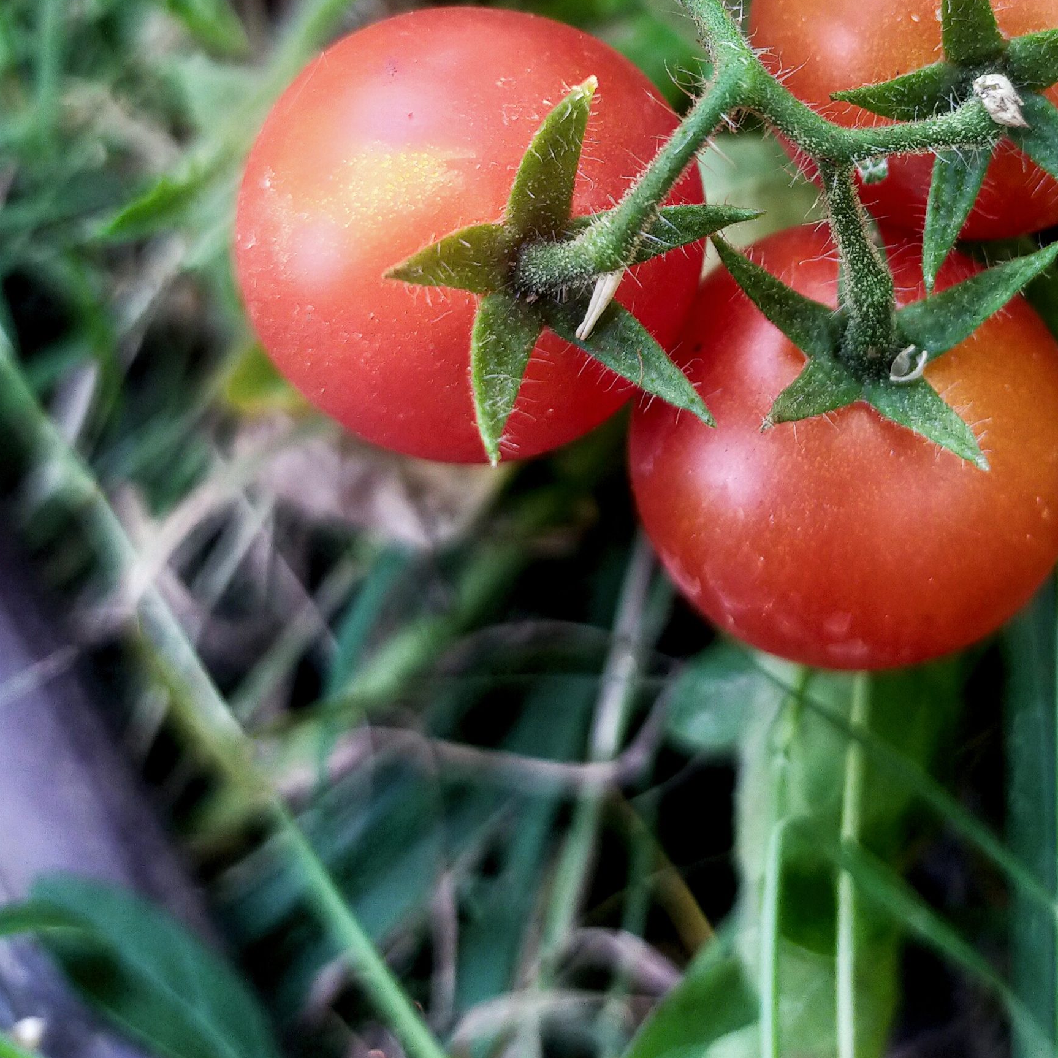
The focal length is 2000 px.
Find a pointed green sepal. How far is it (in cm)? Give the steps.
Location: (499, 362)
Opposite edges: (491, 463), (509, 295)
Apparent span = √((509 − 491)² + (463 − 295)²) = 169 px
Actual span ≈ 1.0 cm
Depth = focal length × actual span ÷ apparent span = 2000 × 1.0 ÷ 169 = 11.8 cm
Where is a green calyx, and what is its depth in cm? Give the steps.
Location: (558, 277)
Opposite edges: (498, 460), (595, 83)
Apparent span = √((595 − 498)² + (460 − 83)²) = 389 px
Actual span ≈ 2.4 cm
Depth = focal length × actual span ÷ apparent span = 2000 × 2.4 ÷ 389 = 12.3 cm
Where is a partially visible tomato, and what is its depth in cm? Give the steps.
Location: (425, 183)
Opposite edges: (357, 431), (517, 14)
Apparent span = √((517 − 357)² + (431 − 14)²) = 447 px
Actual span ≈ 3.0 cm
Depth = focal length × actual span ÷ apparent span = 2000 × 3.0 ÷ 447 = 13.4 cm
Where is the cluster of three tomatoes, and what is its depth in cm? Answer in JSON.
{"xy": [746, 482], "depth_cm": 13.7}
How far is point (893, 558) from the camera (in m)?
0.135
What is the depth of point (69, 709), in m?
0.184
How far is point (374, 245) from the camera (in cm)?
13.1
